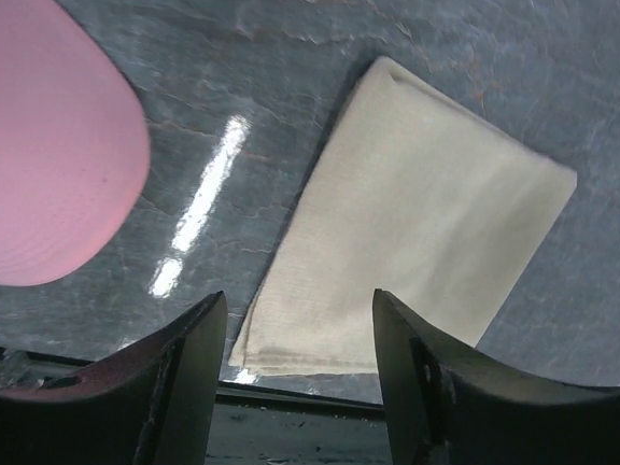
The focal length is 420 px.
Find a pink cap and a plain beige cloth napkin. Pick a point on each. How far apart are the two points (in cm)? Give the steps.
Pink cap: pixel (52, 138), depth ~ 19.2 cm
Plain beige cloth napkin: pixel (424, 206), depth ~ 34.4 cm
Offset in the image plane ~ 21.5 cm
Depth offset = 34.4 - 19.2 = 15.2 cm
Total distance = sqrt(offset in the image plane**2 + depth offset**2) = sqrt(21.5**2 + 15.2**2) = 26.3 cm
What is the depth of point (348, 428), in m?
0.456
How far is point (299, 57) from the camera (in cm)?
25.3
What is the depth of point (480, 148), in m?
0.334
